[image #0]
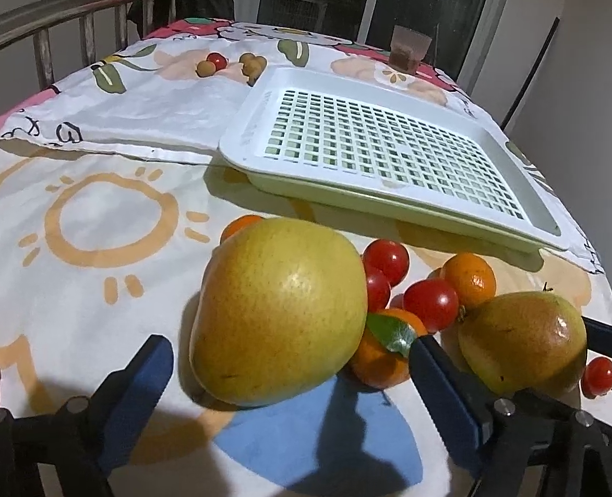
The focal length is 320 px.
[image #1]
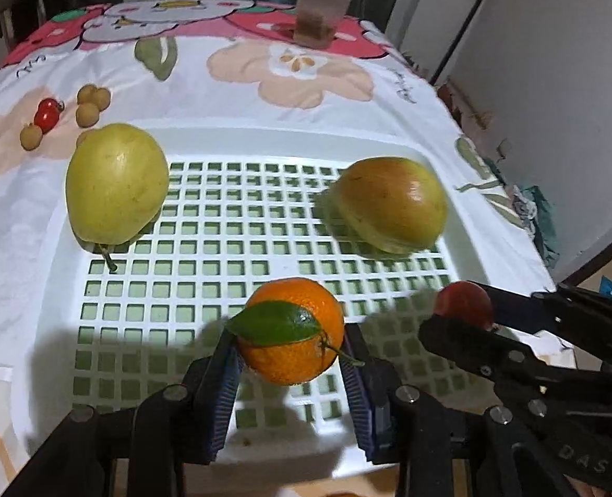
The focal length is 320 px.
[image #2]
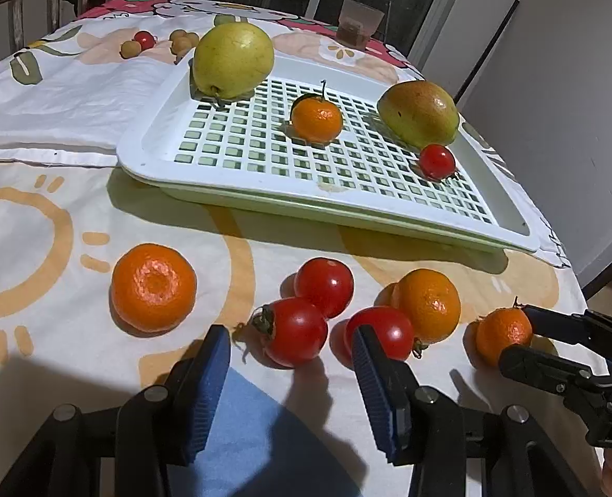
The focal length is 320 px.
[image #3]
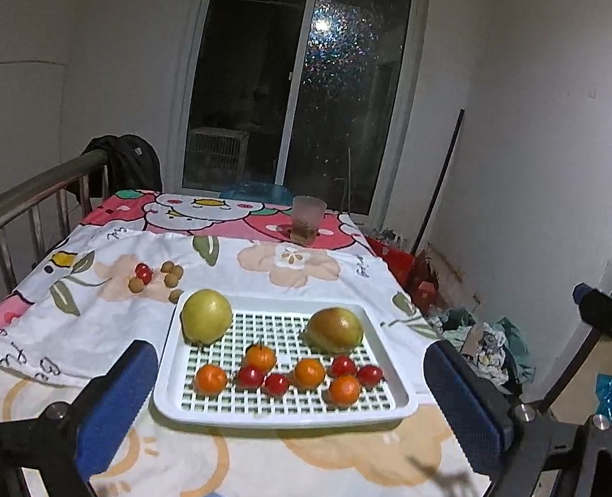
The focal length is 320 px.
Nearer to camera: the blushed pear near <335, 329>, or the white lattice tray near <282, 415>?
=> the white lattice tray
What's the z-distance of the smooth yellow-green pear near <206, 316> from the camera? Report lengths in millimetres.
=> 400 millimeters
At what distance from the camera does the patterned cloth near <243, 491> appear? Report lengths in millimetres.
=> 246 millimeters
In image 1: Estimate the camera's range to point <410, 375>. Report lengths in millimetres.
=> 183 millimeters
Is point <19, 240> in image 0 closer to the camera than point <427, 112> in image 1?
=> yep
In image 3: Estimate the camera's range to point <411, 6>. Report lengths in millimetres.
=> 1739 millimeters
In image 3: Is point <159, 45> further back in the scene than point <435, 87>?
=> nope
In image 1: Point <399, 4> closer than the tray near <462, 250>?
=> nope
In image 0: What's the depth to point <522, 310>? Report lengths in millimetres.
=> 133 millimeters
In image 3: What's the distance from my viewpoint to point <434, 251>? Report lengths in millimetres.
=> 2302 millimeters
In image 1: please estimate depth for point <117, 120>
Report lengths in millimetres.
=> 269 millimeters
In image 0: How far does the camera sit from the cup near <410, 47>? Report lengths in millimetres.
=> 563 millimeters
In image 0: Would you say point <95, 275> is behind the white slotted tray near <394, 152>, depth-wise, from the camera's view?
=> nope
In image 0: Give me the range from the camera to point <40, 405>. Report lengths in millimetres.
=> 92 millimeters
